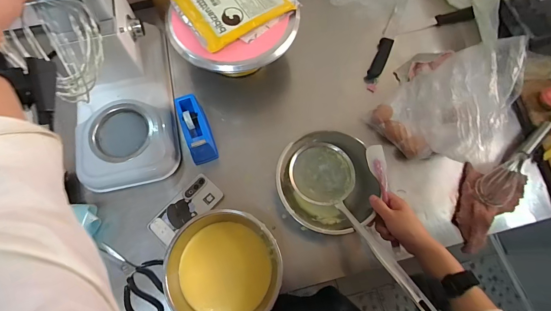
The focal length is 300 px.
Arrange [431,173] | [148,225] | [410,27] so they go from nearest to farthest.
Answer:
1. [148,225]
2. [431,173]
3. [410,27]

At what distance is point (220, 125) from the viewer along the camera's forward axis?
2.323ft

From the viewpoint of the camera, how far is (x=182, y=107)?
63.7 centimetres

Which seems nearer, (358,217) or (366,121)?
(358,217)

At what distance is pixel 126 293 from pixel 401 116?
0.687 meters

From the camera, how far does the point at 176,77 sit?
0.751 meters

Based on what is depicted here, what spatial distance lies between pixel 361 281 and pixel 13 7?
1184 mm

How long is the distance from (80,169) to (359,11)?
79.2cm

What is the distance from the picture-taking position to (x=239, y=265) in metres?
0.617

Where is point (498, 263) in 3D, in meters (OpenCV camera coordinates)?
(0.955, 0.461, 1.376)

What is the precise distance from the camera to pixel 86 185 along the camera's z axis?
2.006 ft

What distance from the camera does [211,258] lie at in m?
0.596

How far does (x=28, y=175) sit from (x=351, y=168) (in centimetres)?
54.8

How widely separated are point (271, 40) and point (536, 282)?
150.4 centimetres

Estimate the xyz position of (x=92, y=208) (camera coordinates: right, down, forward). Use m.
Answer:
(-0.383, 0.110, 0.610)

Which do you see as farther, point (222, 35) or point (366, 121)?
point (366, 121)

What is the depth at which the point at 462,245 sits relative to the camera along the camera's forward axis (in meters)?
0.653

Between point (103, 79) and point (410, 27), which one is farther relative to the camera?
point (410, 27)

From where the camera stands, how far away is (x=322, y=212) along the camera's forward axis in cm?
65.9

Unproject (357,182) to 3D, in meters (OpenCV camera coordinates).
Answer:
(0.176, 0.058, 0.670)

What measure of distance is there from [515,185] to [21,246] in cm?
82.4

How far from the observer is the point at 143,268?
59.9 cm

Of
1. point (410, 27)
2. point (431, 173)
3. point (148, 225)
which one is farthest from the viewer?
point (410, 27)
